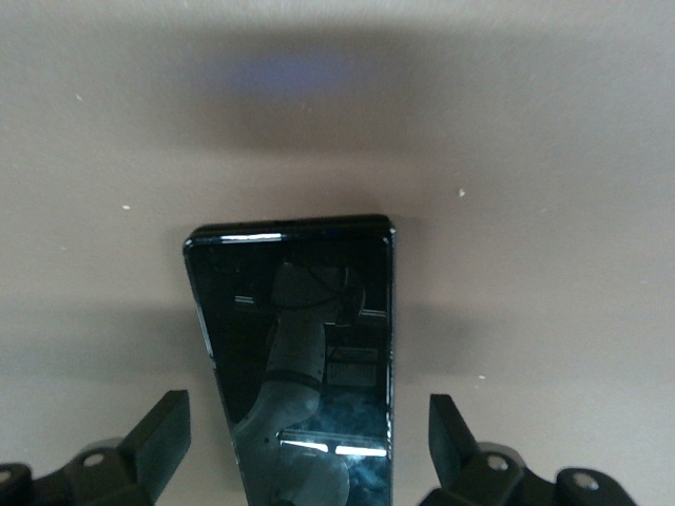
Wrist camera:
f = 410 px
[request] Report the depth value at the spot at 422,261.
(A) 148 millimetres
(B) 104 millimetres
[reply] A
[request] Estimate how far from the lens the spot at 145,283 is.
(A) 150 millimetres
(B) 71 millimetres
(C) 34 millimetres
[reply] A
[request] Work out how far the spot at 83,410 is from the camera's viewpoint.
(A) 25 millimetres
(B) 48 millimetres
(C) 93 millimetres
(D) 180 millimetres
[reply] D
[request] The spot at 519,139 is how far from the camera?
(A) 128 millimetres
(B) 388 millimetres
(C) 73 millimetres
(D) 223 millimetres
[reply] A
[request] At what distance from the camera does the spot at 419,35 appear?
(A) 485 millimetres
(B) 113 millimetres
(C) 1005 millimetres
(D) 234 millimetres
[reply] B
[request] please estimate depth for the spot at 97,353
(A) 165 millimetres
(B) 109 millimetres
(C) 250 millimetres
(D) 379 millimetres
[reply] A
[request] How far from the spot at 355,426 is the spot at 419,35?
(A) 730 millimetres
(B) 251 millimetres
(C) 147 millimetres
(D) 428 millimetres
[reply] C
